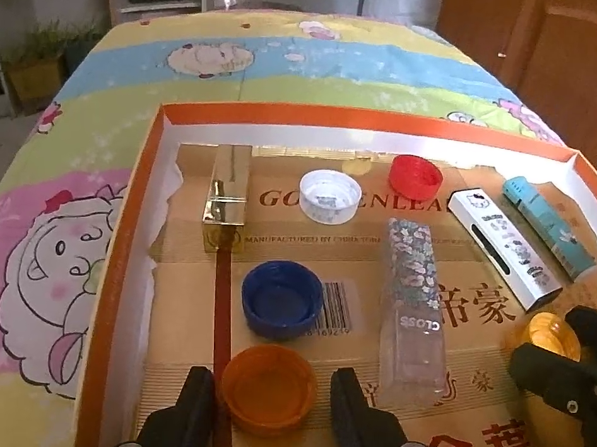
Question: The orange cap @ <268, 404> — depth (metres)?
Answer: 0.121

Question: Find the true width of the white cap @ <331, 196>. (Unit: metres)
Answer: 0.030

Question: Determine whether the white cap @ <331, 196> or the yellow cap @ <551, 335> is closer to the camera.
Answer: yellow cap

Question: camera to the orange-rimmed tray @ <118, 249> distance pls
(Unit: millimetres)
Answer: 135

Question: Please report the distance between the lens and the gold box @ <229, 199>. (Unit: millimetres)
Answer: 169

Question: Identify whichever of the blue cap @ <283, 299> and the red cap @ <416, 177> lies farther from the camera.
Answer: red cap

